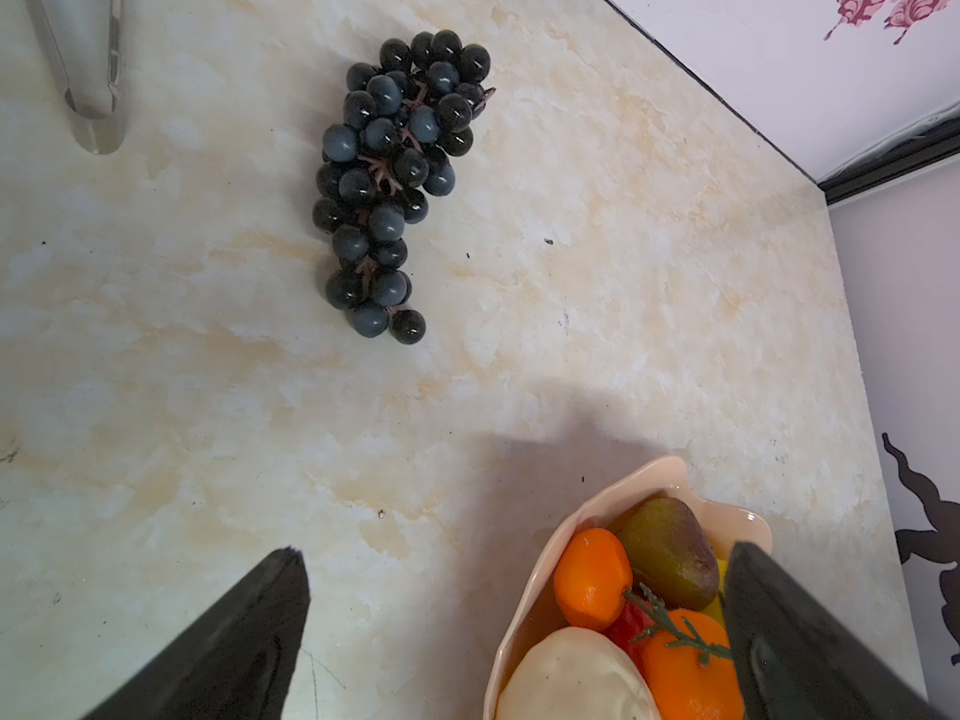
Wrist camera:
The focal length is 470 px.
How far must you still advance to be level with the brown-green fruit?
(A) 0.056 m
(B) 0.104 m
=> B
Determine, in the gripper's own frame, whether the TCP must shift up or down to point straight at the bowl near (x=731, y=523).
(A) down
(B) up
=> A
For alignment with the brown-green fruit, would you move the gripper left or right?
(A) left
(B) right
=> B
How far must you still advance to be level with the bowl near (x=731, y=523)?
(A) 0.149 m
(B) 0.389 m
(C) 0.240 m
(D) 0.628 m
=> A
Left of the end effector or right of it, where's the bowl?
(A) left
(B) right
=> B
